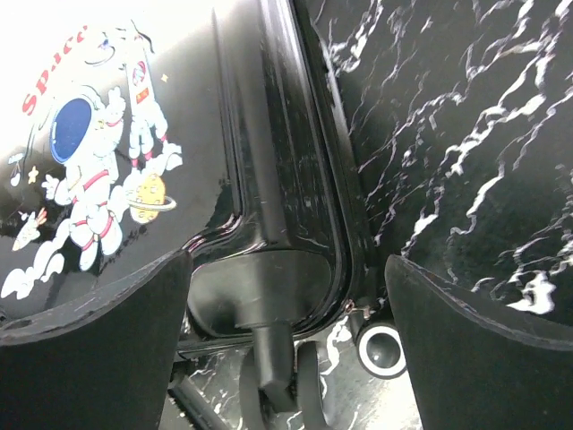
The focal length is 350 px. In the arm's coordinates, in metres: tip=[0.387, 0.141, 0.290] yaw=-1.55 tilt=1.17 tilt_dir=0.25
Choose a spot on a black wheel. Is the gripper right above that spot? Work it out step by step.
Black wheel: pixel (379, 344)
Going straight down, the gripper lands at: (405, 288)
Offset right in the image ≈ -0.026 m
Offset up in the image ≈ -0.056 m
Image right, in the arm's axes = (cos(yaw), sin(yaw)) = (cos(-1.55), sin(-1.55)) = (0.021, -1.000)
Image up, in the arm's axes = (-sin(yaw), cos(yaw)) = (1.000, 0.021)
Move = offset right * image right + offset up * image up = -0.026 * (0.021, -1.000) + (-0.056) * (1.000, 0.021) = (-0.057, 0.025) m
New position = tip + move = (0.387, 0.141) + (-0.057, 0.025) = (0.330, 0.166) m
Length of the move = sqrt((-0.057)^2 + 0.025^2) = 0.062 m
Lined up (within 0.02 m)? 0.062 >= 0.02, so no
